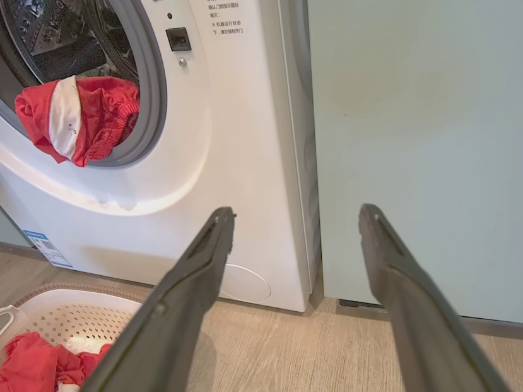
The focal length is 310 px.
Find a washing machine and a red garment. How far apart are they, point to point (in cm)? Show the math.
Washing machine: at (163, 12), depth ≈ 29.4 cm
Red garment: at (76, 112), depth ≈ 37.5 cm
Difference across the image ≈ 16.5 cm
Depth difference = 37.5 - 29.4 = 8.1 cm
Straight-line distance = √(difference across the image² + depth difference²) = √(16.5² + 8.1²) = 18.4 cm
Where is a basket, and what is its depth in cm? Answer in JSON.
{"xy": [68, 310], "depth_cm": 49.6}
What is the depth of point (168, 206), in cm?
44.5
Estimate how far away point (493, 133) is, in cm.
28.2
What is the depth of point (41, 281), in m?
0.689
